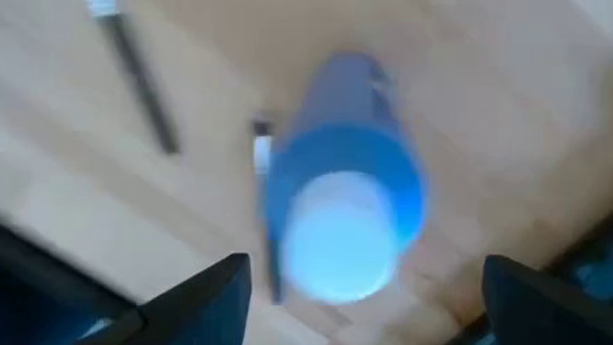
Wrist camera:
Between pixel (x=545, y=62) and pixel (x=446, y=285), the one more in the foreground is pixel (x=545, y=62).
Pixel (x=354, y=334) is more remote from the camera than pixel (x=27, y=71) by 0.052 m.
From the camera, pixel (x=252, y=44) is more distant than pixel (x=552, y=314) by 0.174 m.
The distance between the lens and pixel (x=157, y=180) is 0.287 m.
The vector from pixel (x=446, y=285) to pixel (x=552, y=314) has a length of 0.232 m.
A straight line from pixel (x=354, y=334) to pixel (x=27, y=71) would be 0.270 m long.
